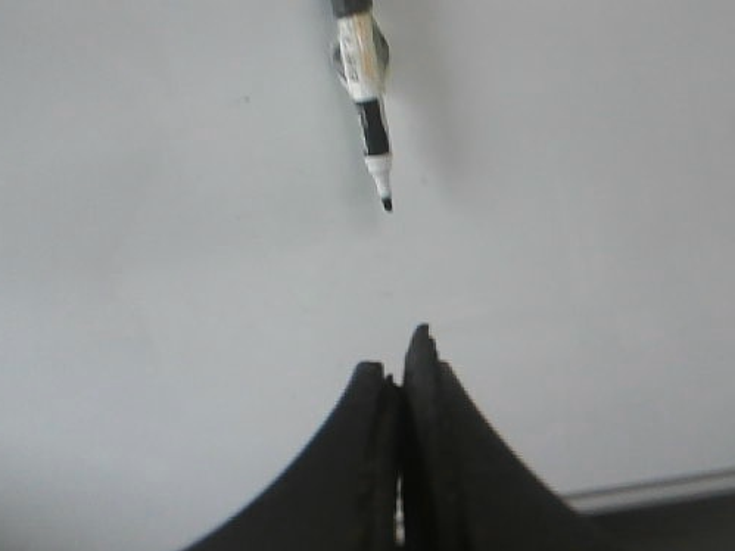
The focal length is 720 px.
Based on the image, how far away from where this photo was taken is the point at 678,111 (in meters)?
0.39

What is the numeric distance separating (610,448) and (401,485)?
401mm

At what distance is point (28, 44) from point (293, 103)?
12.9 centimetres

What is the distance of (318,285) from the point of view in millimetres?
418

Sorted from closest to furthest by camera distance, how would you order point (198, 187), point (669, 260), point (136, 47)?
point (136, 47) < point (198, 187) < point (669, 260)

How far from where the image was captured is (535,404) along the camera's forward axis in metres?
0.46

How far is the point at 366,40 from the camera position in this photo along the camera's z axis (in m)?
0.34

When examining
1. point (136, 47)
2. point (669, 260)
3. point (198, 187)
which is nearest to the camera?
point (136, 47)

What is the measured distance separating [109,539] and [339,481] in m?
0.45

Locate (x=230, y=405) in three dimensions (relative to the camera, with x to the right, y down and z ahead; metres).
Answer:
(-0.082, 0.078, 0.445)

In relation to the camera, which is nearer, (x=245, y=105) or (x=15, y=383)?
(x=245, y=105)

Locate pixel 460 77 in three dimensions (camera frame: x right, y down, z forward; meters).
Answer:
(0.049, -0.105, 0.377)

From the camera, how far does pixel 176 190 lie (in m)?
0.39

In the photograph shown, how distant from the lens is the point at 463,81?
37.8 cm

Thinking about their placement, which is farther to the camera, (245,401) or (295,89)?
(245,401)

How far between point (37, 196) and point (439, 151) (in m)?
0.21

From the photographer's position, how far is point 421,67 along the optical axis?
0.37 meters

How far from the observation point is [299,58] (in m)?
0.37

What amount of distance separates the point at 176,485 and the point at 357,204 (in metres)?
0.21

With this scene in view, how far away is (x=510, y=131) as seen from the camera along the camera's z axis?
0.39 m

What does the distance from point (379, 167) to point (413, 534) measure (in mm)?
277

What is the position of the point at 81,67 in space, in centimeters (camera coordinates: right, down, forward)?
(-14.1, -10.3, 36.5)
